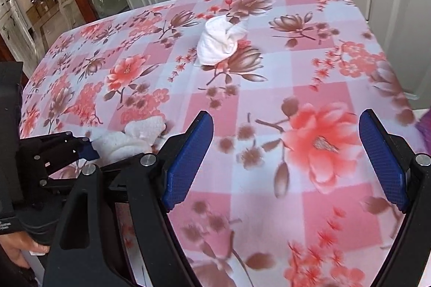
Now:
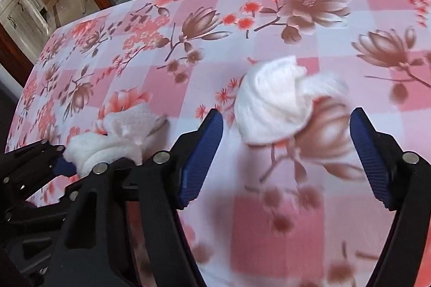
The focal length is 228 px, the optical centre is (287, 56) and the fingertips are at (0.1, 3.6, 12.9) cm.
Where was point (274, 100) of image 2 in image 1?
[214, 33]
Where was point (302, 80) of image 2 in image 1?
[230, 28]
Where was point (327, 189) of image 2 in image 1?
[241, 86]
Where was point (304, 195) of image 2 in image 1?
[229, 89]
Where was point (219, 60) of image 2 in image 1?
[192, 35]
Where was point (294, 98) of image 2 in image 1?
[224, 34]
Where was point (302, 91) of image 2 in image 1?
[229, 32]
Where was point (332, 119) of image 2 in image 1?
[249, 55]
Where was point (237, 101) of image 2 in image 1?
[198, 43]
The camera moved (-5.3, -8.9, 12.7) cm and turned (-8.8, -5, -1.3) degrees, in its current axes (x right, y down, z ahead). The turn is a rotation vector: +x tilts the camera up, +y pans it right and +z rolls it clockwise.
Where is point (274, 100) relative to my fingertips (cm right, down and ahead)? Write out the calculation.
Same point in image 1: (214, 33)
Lens distortion: small
Without the rotation = (214, 33) rotated by (8.8, 5, 1.3) degrees = (235, -4)
Parallax in y = -4 - 100 = -104 px
Pixels from centre = -4 - 56 = -60 px
Depth = (focal length * move down - pixels from centre * move ahead) / parallax = (228 * (-8.9) - (-60) * 12.7) / (-104) = (-2029.2 - (-762)) / (-104) = -1267.2 / (-104) = 12.2 cm
Right of the camera = (x - centre x) * depth / focal length = (274 - 287) * 12.2 / 228 = -0.7 cm
Down from the camera = (y - centre y) * depth / focal length = (100 - 56) * 12.2 / 228 = 2.4 cm
From the fingertips = (right, down, depth) - fingertips = (-0.7, 2.4, 12.2) - (0.1, 3.6, 12.9) = (-0.8, -1.2, -0.7) cm
If I closed now, would that point be between the fingertips? maybe
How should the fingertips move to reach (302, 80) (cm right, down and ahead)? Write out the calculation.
Same point in image 1: (230, 28)
Lens distortion: small
Without the rotation = (230, 28) rotated by (8.8, 5, 1.3) degrees = (250, -9)
Parallax in y = -9 - 80 = -89 px
Pixels from centre = -9 - 56 = -65 px
Depth = (focal length * move down - pixels from centre * move ahead) / parallax = (228 * (-8.9) - (-65) * 12.7) / (-89) = (-2029.2 - (-825.5)) / (-89) = -1203.7 / (-89) = 13.5 cm
Right of the camera = (x - centre x) * depth / focal length = (302 - 287) * 13.5 / 228 = 0.9 cm
Down from the camera = (y - centre y) * depth / focal length = (80 - 56) * 13.5 / 228 = 1.4 cm
From the fingertips = (right, down, depth) - fingertips = (0.9, 1.4, 13.5) - (0.1, 3.6, 12.9) = (0.8, -2.2, 0.6) cm
If I closed now, would that point be between the fingertips? no
